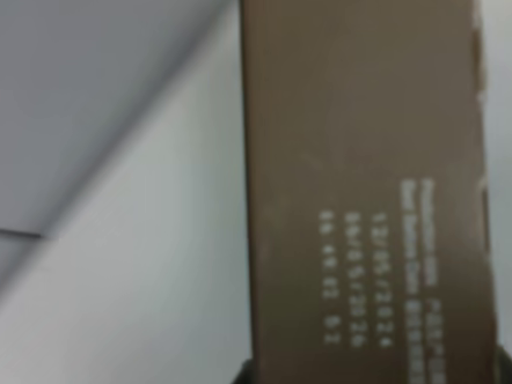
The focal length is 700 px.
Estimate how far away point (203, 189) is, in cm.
21.6
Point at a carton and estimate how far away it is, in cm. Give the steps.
Location: (367, 174)
Endpoints: (247, 225), (488, 214)
Apparent size = √((488 − 247)² + (225 − 214)²) = 241 px
Actual size ≈ 3.1 cm
Distance = focal length × actual size / apparent size = 700 × 3.1 / 241 = 9.0 cm
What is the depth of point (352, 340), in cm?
9.1
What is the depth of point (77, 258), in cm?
23.1
